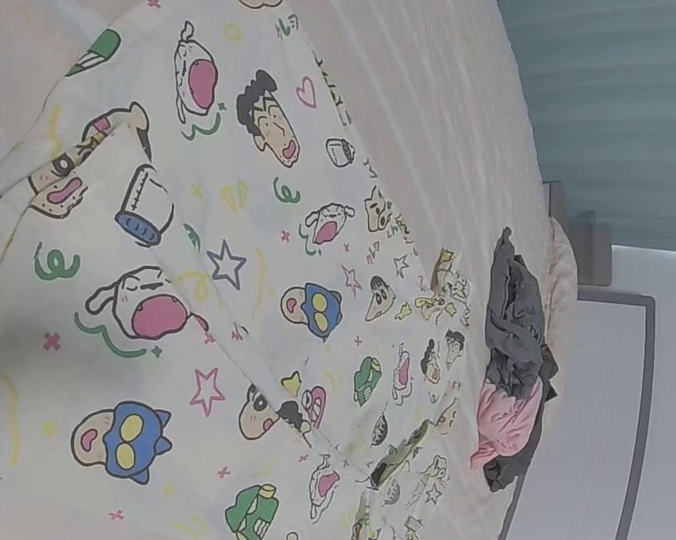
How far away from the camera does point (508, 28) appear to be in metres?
1.406

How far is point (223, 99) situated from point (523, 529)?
5.594ft

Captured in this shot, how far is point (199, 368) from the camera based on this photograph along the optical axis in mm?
193

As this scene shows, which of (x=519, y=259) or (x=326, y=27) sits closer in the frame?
(x=326, y=27)

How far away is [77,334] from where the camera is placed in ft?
0.462

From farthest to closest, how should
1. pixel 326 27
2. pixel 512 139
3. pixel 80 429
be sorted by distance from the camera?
pixel 512 139, pixel 326 27, pixel 80 429

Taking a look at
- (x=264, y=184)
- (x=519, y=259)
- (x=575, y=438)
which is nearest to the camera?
(x=264, y=184)

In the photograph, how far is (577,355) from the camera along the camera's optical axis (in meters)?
1.759

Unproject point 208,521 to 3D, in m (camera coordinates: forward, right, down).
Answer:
(0.208, -0.069, 0.146)

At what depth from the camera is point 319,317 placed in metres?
0.302

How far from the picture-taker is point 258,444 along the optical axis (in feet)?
0.768

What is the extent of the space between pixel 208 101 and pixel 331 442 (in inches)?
10.59

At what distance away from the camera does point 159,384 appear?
174mm

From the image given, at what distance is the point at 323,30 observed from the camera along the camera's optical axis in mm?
336

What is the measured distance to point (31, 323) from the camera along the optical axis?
12.3 centimetres

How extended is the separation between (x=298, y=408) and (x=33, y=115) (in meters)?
0.217

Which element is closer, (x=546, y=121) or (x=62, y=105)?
(x=62, y=105)

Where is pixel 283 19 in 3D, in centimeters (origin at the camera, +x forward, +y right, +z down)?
(27.3, -2.7, -17.2)

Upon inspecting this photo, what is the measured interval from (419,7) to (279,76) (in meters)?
0.373

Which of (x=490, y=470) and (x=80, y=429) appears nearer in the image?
(x=80, y=429)

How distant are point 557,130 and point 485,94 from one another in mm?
1108

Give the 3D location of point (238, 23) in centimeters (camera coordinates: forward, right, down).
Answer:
(24.2, -5.1, -15.4)

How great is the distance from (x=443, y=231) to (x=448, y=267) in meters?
0.054
